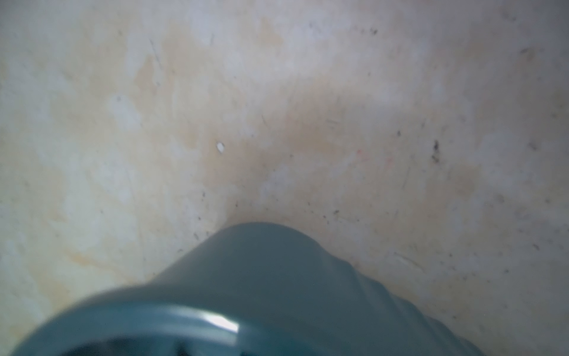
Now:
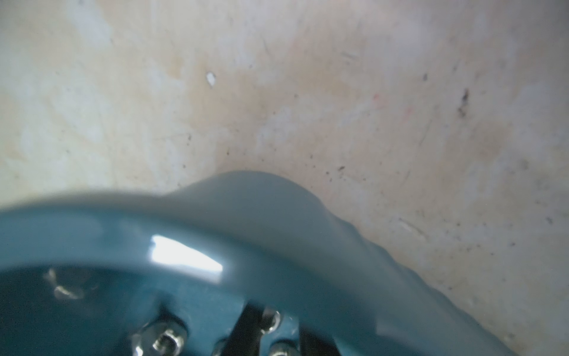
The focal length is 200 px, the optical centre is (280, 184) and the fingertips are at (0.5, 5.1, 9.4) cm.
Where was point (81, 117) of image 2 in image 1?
[114, 184]
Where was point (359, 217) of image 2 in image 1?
[357, 254]
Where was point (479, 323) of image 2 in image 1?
[488, 352]
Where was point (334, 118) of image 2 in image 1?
[325, 171]
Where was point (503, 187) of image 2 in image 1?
[486, 219]
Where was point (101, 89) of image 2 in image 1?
[131, 161]
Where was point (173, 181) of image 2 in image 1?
[190, 232]
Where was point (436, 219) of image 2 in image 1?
[429, 252]
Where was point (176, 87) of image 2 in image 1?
[192, 155]
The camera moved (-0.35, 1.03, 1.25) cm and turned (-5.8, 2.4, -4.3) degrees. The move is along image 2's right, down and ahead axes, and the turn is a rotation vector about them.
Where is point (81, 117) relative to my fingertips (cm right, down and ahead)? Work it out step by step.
Match in image 1: (114, 184)
Lens distortion: small, but non-square pixels can throw off triangulation
Depth by eye: about 8.8 cm
Right of the camera: about -8.8 cm
Down from the camera: about -2.7 cm
Offset = (right, down, depth) - fingertips = (-8.8, -2.7, 8.8) - (0.5, 5.1, 9.4) = (-9.3, -7.8, -0.6) cm
Between the fingers? no
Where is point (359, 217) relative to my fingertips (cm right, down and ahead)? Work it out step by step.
Match in image 1: (357, 254)
Lens distortion: small, but non-square pixels can throw off triangulation
Depth by eye: about 8.6 cm
Right of the camera = (x - centre x) * depth / focal length = (359 - 280) * 8.6 / 200 = 3.4 cm
Down from the camera = (y - centre y) * depth / focal length = (217 - 184) * 8.6 / 200 = 1.4 cm
Offset = (right, down, depth) - fingertips = (3.4, 1.4, 8.6) - (0.5, 5.1, 9.4) = (2.9, -3.7, -0.8) cm
Between the fingers? no
